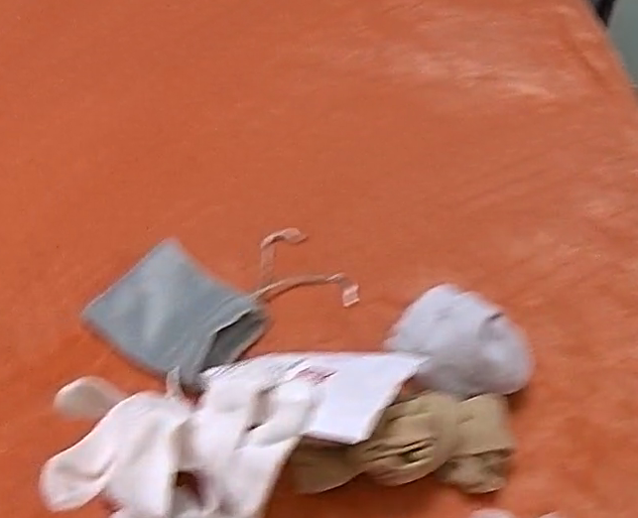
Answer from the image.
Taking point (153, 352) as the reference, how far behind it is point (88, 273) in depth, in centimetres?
From the camera, point (88, 273) is more distant than point (153, 352) by 5.1 centimeters.

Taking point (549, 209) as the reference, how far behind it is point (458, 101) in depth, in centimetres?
From the camera, point (458, 101) is more distant than point (549, 209) by 12.2 centimeters.

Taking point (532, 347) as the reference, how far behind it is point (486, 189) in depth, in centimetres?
From the camera, point (486, 189) is more distant than point (532, 347) by 11.9 centimeters.

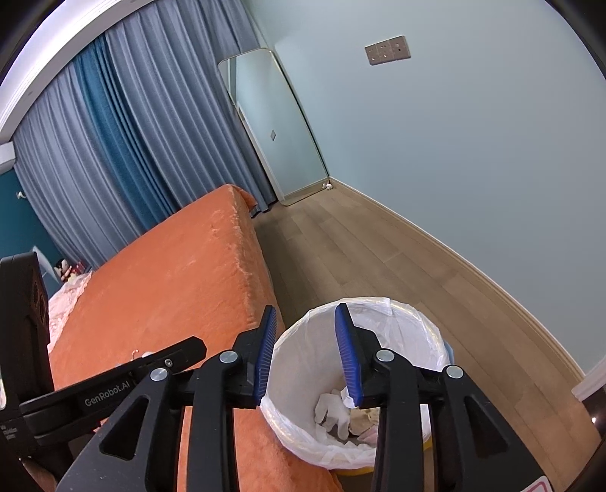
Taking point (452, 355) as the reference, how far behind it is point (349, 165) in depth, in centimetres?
From the camera, point (349, 165) is more distant than point (452, 355) by 130.8 centimeters.

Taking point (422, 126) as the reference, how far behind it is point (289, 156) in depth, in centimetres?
From the camera, point (289, 156) is more distant than point (422, 126) by 119.9 centimeters.

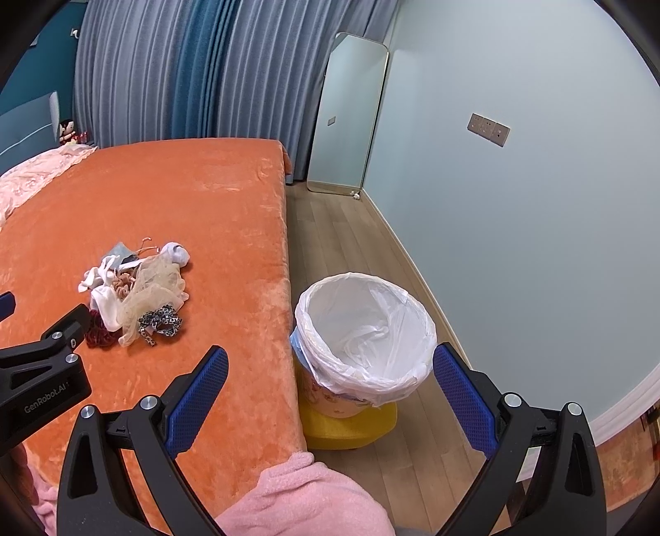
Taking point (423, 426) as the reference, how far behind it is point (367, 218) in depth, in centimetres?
From the camera, point (367, 218) is more distant than point (423, 426) by 112.6 centimeters.

